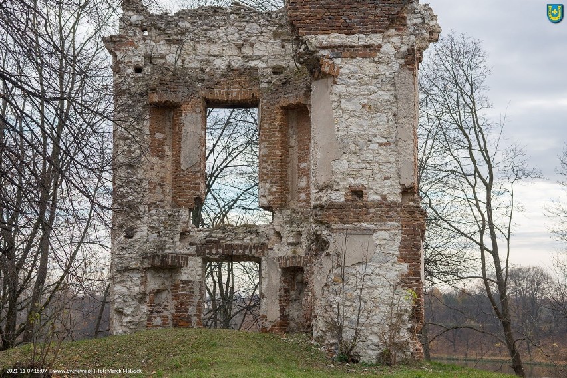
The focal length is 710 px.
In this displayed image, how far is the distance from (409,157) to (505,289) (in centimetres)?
853

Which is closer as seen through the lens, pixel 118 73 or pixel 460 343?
pixel 118 73

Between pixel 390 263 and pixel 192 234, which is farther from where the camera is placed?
pixel 192 234

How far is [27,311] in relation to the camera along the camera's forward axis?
17.3 meters

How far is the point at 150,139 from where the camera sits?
14617 millimetres

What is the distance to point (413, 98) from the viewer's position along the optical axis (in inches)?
481

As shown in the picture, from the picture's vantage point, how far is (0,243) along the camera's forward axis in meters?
12.9

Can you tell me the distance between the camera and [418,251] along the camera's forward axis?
11.7m

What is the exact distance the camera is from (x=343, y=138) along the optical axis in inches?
474

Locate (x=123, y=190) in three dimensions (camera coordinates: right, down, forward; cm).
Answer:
(-327, 3, 1445)

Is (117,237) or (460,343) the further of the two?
(460,343)

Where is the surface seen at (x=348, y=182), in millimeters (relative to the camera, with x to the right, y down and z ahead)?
(1092, -106, 11922)

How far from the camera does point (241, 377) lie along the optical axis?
9211 mm

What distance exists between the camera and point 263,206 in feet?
47.5

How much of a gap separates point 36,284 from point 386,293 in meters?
6.63

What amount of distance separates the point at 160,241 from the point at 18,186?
308 inches

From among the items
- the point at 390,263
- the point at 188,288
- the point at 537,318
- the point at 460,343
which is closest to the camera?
the point at 390,263

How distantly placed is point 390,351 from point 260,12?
305 inches

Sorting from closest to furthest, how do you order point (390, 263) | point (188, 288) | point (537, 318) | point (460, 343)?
1. point (390, 263)
2. point (188, 288)
3. point (537, 318)
4. point (460, 343)

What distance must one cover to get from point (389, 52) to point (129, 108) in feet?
16.4

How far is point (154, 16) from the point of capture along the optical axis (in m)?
15.1

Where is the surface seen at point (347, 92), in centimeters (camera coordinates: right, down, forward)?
(109, -165, 1212)

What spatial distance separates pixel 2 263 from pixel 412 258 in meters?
6.31
